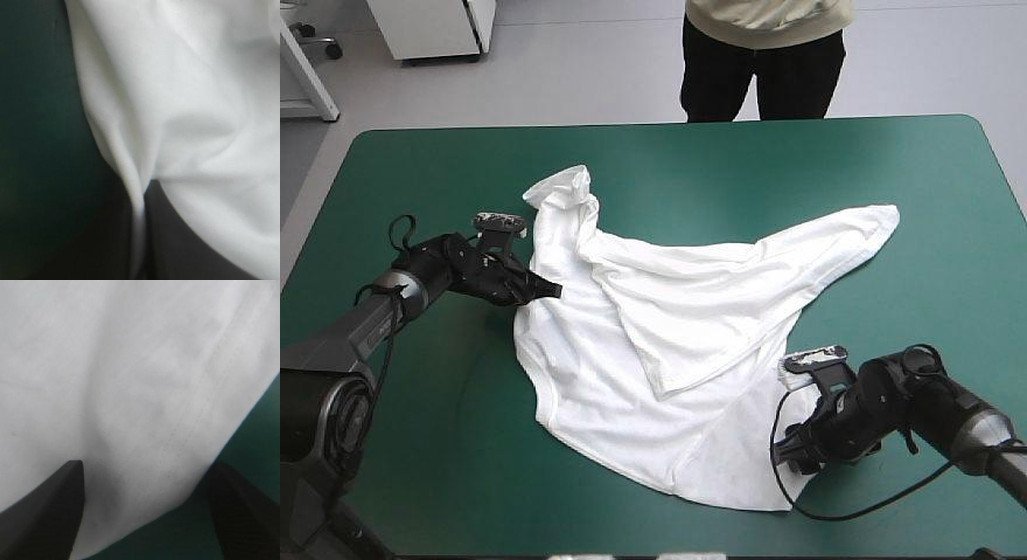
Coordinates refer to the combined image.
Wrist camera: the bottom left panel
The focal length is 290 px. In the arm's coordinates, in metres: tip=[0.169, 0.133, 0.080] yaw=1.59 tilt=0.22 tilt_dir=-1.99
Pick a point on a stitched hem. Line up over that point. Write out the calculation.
Stitched hem: pixel (204, 391)
Spot straight below the gripper: (148, 482)
Error right in the image ≈ 0.020 m
Error up in the image ≈ 0.041 m
Image right, in the arm's axes = (cos(yaw), sin(yaw)) = (cos(1.59), sin(1.59)) = (-0.019, 1.000)
Image up, in the arm's axes = (-sin(yaw), cos(yaw)) = (-1.000, -0.019)
Move = error right * image right + error up * image up = 0.020 * (-0.019, 1.000) + 0.041 * (-1.000, -0.019) = (-0.041, 0.019) m
New position = tip + move = (0.169, 0.133) + (-0.041, 0.019) = (0.128, 0.152) m
Length of the move = sqrt((-0.041)^2 + 0.019^2) = 0.045 m
Already lined up (within 0.02 m)? 0.045 >= 0.02, so no
